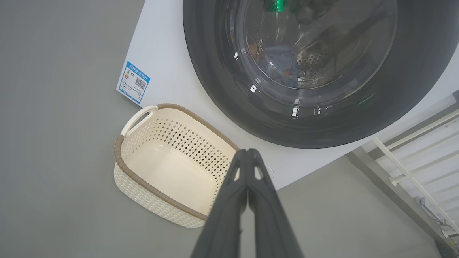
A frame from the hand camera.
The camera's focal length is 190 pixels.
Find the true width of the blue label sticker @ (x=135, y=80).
Just about 0.071 m.

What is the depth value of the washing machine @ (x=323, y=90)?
Approximately 0.424 m.

